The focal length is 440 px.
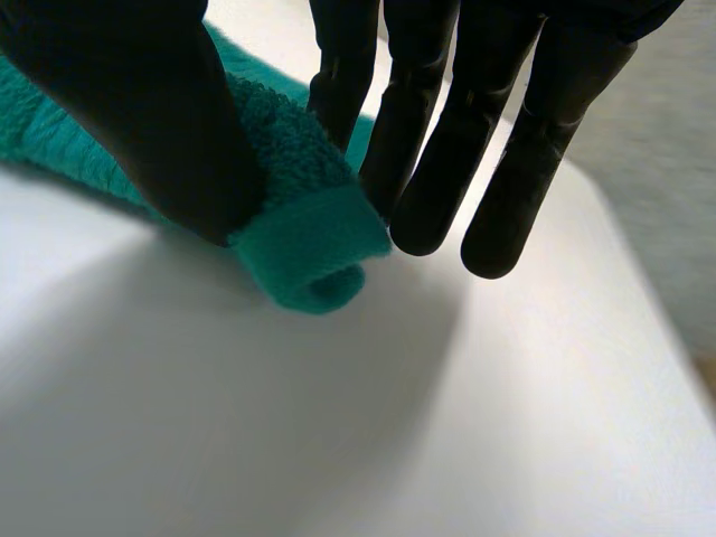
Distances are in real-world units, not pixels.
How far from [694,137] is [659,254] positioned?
0.163 meters

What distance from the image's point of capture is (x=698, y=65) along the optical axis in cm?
50.3

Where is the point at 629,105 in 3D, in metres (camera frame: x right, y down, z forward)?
(0.341, -0.197, 0.540)

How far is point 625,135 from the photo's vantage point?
0.557 metres

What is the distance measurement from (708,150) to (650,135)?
69mm

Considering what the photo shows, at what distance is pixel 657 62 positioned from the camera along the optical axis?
20.16 inches

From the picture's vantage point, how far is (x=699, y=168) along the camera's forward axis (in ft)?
1.806

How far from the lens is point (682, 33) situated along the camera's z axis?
49.3 centimetres

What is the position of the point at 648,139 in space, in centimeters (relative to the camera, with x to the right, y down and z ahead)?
(37.2, -15.9, 55.2)

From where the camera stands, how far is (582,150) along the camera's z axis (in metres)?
0.579

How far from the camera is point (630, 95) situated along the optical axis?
53.5 centimetres

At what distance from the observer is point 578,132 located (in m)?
0.571

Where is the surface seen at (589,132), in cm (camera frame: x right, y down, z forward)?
(30.5, -17.1, 56.7)

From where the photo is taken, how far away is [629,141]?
559 millimetres
